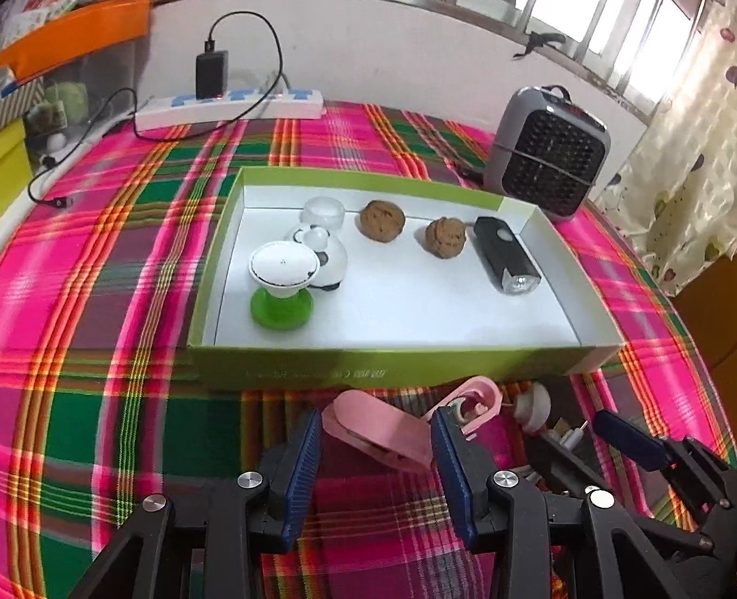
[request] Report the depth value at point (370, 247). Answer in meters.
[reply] Close to 0.219 m.
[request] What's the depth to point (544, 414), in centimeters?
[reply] I'd say 13.8 cm.
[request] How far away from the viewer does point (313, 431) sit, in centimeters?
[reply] Point (313, 431) sits about 10.0 cm away.
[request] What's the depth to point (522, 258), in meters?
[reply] 0.214 m.
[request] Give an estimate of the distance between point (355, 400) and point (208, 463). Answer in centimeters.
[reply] They're about 6.9 cm apart.
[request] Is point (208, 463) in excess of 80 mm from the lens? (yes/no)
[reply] yes
